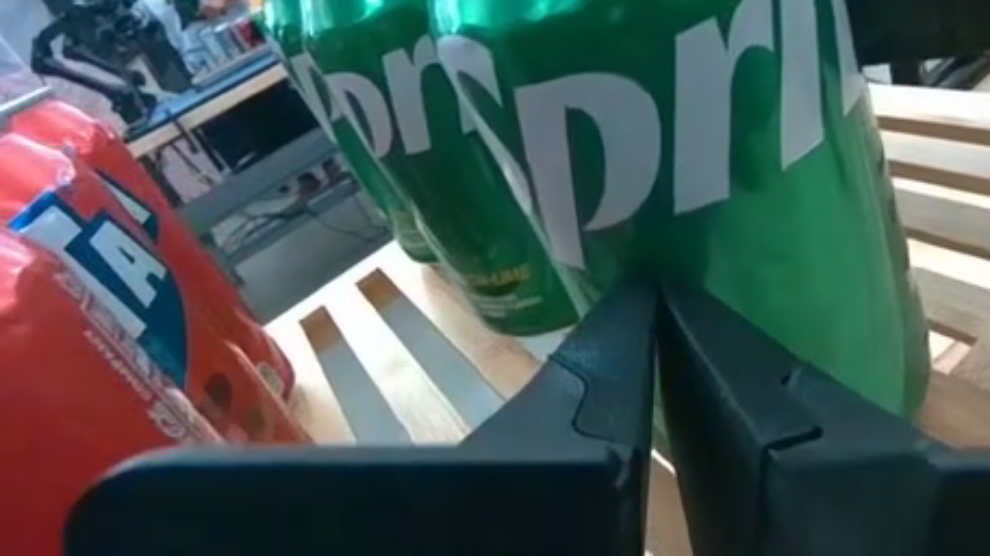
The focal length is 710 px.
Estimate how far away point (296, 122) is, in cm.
276.0
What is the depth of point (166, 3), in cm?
278.9
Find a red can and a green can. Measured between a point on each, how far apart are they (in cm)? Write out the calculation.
Red can: at (31, 398), depth ≈ 7.3 cm
Green can: at (639, 20), depth ≈ 8.9 cm
Gap across the image ≈ 7.8 cm
Depth gap = 8.9 − 7.3 = 1.6 cm
Distance = √(gap across the image² + depth gap²) = √(7.8² + 1.6²) = 8.0 cm
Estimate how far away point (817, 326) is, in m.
0.116
